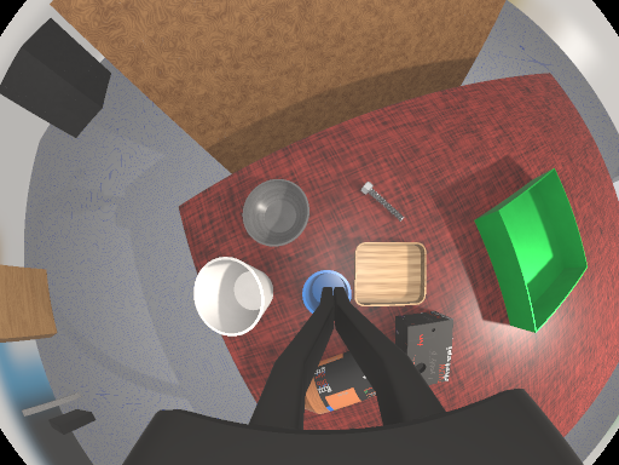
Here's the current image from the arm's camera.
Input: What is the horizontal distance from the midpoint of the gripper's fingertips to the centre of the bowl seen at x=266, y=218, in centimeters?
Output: 11.9 cm.
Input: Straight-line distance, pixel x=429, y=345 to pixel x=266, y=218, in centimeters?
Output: 26.6 cm.
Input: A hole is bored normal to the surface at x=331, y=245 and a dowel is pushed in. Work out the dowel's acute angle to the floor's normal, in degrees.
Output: 0 deg.
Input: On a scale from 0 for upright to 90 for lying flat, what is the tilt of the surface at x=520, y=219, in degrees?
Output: 90 deg.
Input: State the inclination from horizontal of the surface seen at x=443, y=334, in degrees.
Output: 0 deg.
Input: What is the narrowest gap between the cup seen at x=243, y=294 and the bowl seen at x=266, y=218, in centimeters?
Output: 3.1 cm.
